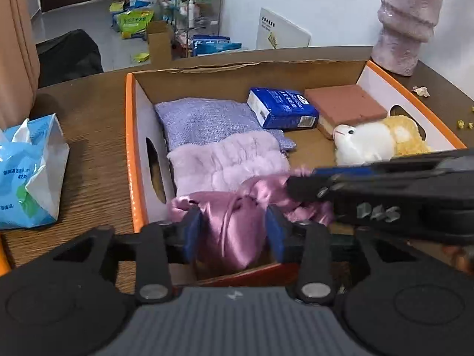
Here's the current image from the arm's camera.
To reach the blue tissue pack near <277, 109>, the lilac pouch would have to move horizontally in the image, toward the right.
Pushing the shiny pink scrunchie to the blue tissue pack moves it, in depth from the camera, farther
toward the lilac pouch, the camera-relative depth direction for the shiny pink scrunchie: farther
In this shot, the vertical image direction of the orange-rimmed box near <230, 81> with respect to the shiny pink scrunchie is up.
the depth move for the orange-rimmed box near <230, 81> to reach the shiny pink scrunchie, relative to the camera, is closer
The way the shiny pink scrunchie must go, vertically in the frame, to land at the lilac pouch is up.
